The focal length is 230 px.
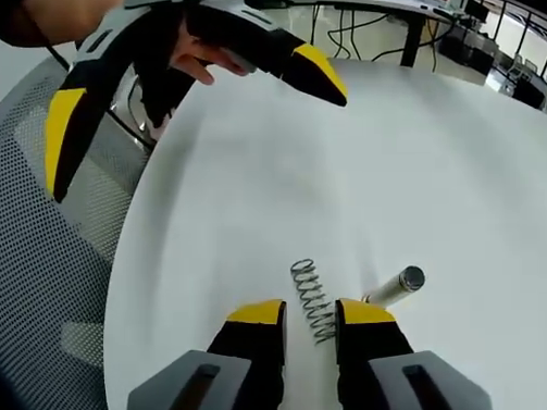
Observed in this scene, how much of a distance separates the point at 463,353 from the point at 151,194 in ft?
0.924

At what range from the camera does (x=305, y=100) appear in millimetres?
267

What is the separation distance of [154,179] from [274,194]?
121 mm

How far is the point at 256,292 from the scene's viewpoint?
0.448 feet

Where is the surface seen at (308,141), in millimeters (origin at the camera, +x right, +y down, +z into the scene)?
(33, -62, 217)

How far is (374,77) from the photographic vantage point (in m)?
0.314

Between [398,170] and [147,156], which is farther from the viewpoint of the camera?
[147,156]

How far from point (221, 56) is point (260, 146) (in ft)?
0.309

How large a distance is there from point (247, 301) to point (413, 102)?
0.328 m

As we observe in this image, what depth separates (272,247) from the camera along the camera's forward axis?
0.154 meters

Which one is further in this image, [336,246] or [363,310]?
[336,246]

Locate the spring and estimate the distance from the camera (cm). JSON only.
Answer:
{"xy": [310, 287], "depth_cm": 13.4}

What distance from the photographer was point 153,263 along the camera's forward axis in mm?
153

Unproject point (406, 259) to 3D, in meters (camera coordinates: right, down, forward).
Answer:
(0.091, 0.038, 0.138)

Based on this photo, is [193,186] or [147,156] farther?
[147,156]

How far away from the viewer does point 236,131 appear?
0.236 meters

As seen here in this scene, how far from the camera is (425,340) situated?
10.2 centimetres

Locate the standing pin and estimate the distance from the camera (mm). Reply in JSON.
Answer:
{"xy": [394, 287], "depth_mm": 85}

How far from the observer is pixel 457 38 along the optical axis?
237.8 centimetres
